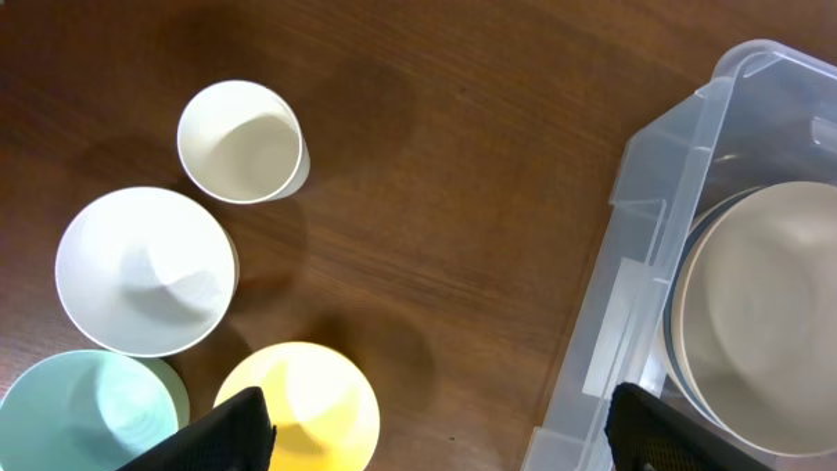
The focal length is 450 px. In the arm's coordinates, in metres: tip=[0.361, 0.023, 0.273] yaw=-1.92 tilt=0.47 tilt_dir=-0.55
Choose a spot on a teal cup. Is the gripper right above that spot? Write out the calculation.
Teal cup: pixel (93, 406)
Going straight down, the gripper lands at: (408, 291)
Offset right in the picture ≈ -0.250 m
Offset up in the picture ≈ -0.093 m
Picture right, in the arm's axes = (cos(yaw), sin(yaw)) = (cos(-1.92), sin(-1.92)) = (-0.342, -0.940)
Picture up, in the arm's axes = (-sin(yaw), cos(yaw)) = (0.940, -0.342)
Move = offset right × picture right + offset up × picture up = -0.250 × (-0.342, -0.940) + (-0.093) × (0.940, -0.342) = (-0.002, 0.267) m
New position = tip + move = (0.361, 0.023) + (-0.002, 0.267) = (0.359, 0.290) m
Length of the move = √((-0.002)² + 0.267²) = 0.267 m
Lined up (within 0.02 m)? 0.267 ≥ 0.02, so no
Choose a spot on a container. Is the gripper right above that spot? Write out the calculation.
Container: pixel (783, 122)
Going straight down, the gripper lands at: (408, 291)
Offset right in the picture ≈ 0.261 m
Offset up in the picture ≈ 0.128 m
Picture right, in the arm's axes = (cos(yaw), sin(yaw)) = (cos(-1.92), sin(-1.92)) = (-0.342, -0.940)
Picture up, in the arm's axes = (-sin(yaw), cos(yaw)) = (0.940, -0.342)
Move = offset right × picture right + offset up × picture up = 0.261 × (-0.342, -0.940) + 0.128 × (0.940, -0.342) = (0.031, -0.289) m
New position = tip + move = (0.361, 0.023) + (0.031, -0.289) = (0.392, -0.266) m
Length of the move = √(0.031² + (-0.289)²) = 0.291 m
Lined up (within 0.02 m)? 0.291 ≥ 0.02, so no
